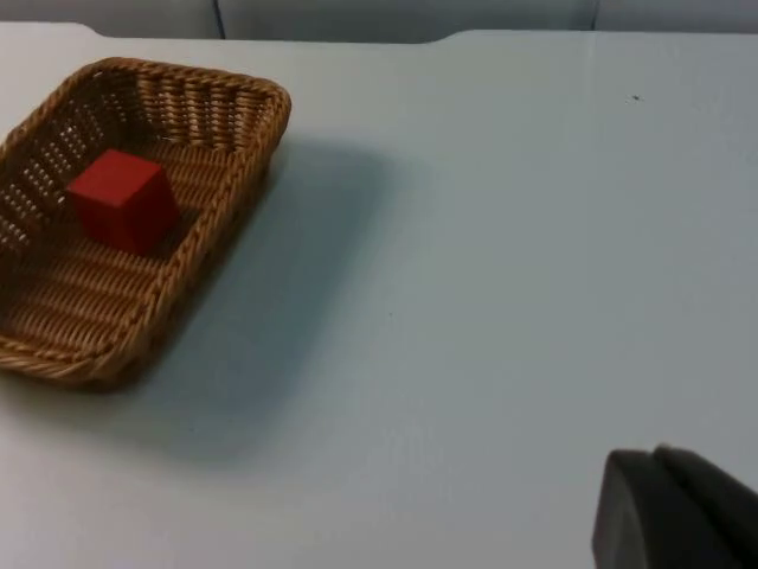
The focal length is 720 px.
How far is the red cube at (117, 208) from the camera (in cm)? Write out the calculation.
Actual size ≈ 7.7 cm
Edge pixels: (90, 237), (160, 166)
Size in the image = √((160 - 90)² + (237 - 166)²) = 100 px
Depth = focal length · actual size / size in the image = 720 · 7.7 / 100 = 55.4 cm
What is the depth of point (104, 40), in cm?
76.9
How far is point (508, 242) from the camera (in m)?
0.545
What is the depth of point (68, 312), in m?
0.508
